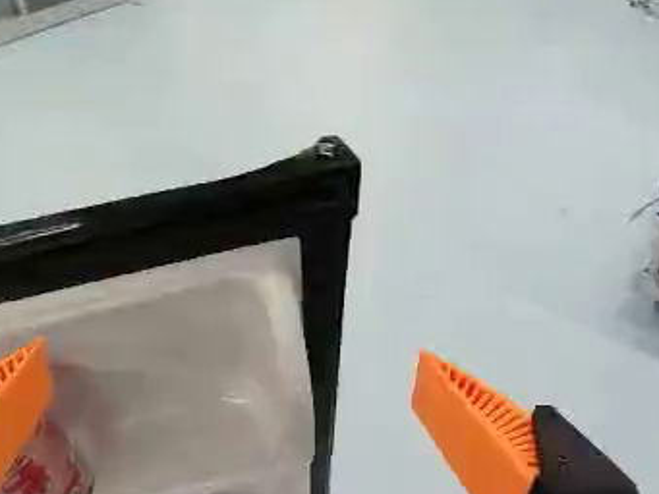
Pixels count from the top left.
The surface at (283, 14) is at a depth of 3106 mm.
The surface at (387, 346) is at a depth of 1137 mm.
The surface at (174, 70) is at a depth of 2454 mm.
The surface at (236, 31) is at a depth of 2888 mm.
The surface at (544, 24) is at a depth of 2807 mm.
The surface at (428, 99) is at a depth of 2149 mm.
